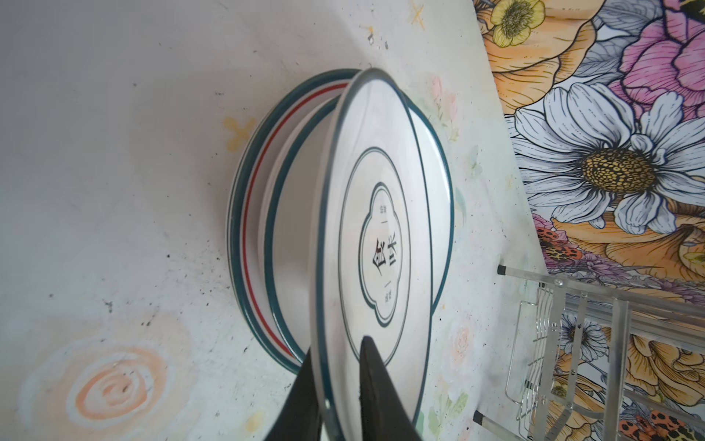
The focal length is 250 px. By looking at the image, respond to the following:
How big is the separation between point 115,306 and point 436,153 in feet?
0.735

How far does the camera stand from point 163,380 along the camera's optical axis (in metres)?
0.129

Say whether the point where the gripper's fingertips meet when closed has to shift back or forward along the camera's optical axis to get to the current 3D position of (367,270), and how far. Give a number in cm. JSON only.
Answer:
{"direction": "forward", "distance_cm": 3.9}

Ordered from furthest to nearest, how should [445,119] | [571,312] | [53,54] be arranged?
[571,312] > [445,119] > [53,54]

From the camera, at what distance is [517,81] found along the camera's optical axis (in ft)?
1.196

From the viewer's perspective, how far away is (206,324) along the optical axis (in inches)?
5.50

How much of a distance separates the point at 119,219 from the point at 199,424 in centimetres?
11.6

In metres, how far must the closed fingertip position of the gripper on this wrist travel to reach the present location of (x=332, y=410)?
0.033

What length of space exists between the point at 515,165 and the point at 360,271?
18.44 inches

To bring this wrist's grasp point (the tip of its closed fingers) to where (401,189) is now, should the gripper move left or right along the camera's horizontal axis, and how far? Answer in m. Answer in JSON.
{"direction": "right", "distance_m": 0.040}

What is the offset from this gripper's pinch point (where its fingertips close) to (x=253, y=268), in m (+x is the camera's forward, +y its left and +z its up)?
(0.025, 0.043, 0.026)

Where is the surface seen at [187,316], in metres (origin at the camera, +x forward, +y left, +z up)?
(0.134, 0.084, -0.053)

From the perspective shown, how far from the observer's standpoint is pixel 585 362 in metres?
0.712

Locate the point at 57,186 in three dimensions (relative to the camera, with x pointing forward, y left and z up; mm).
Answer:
(101, 117, 10)

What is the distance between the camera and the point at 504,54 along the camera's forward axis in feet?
1.139

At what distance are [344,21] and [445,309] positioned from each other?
313 mm

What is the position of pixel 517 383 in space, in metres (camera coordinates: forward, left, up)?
(0.559, -0.394, -0.362)

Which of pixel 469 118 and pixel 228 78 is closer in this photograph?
pixel 228 78

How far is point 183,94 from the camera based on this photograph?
0.127 meters

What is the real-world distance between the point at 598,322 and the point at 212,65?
109.6 centimetres

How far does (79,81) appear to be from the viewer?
10.3 cm

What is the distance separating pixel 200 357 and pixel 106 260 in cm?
6.7

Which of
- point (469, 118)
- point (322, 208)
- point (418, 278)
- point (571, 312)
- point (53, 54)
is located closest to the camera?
point (322, 208)

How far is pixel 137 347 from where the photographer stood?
12.1 centimetres

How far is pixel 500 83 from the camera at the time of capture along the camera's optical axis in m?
0.380

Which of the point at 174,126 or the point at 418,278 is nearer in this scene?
the point at 174,126
